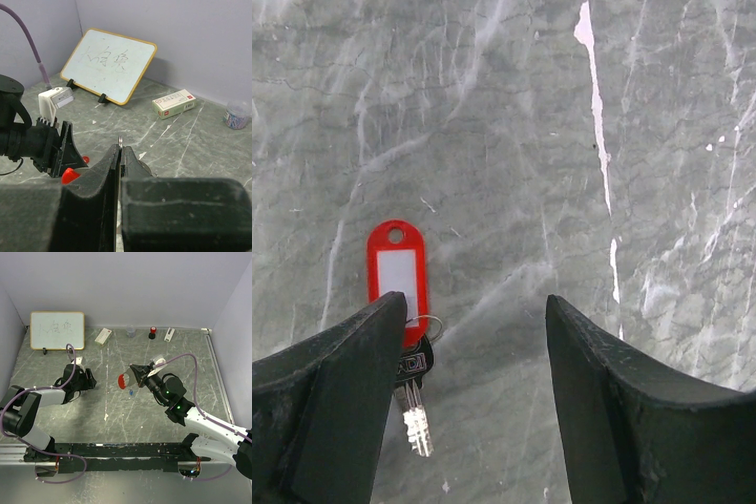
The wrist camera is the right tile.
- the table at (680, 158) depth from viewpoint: 21.5 cm
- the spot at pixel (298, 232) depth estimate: 14.6 cm
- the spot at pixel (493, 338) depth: 17.4 cm
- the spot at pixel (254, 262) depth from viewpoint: 14.1 cm
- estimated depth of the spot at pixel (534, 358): 18.1 cm
